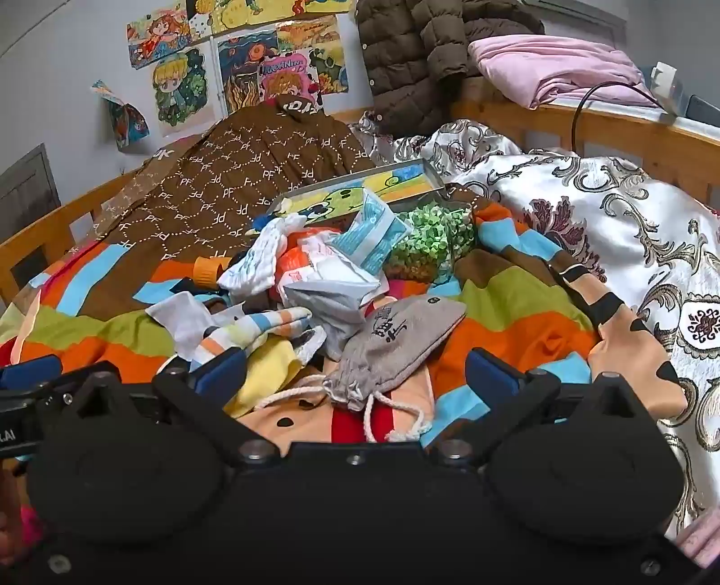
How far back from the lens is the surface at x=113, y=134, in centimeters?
about 107.2 centimeters
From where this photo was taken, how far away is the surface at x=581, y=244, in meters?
about 0.357 meters
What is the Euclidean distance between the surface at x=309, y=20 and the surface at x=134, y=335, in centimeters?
about 143.2 centimeters
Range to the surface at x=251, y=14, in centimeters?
about 100.4 centimeters
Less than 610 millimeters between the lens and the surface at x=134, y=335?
yes
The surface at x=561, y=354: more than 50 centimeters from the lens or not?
no
